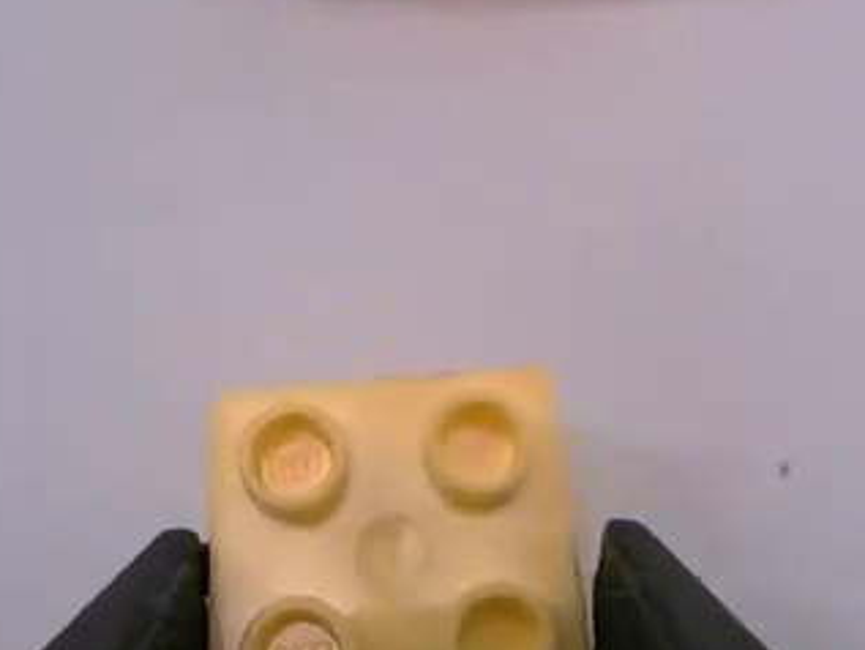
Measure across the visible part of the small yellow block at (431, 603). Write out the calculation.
True size ≈ 3.1 cm
Endpoints: (211, 603), (588, 603)
Size in pixels = 588 − 211 = 377 px
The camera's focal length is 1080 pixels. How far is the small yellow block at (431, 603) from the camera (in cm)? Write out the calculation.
Distance from the camera = focal length × true size / size in pixels = 1080 × 3.1 / 377 = 8.9 cm
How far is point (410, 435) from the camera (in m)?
0.095
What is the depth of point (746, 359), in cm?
12.0
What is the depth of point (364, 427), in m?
0.095
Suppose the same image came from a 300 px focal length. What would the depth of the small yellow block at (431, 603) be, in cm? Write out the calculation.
Distance from the camera = focal length × true size / size in pixels = 300 × 3.1 / 377 = 2.5 cm
